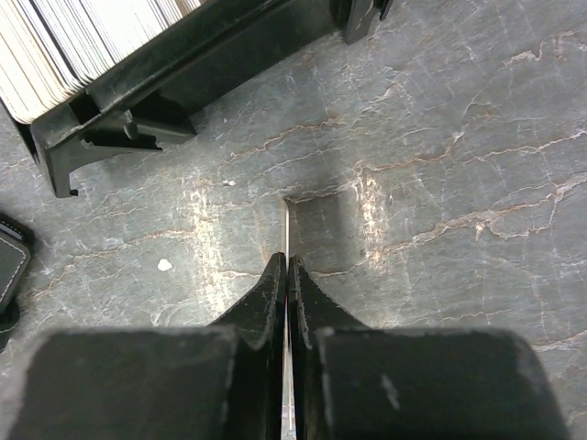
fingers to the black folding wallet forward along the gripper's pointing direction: 3.0 centimetres
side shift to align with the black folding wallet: 13.9 centimetres to the left
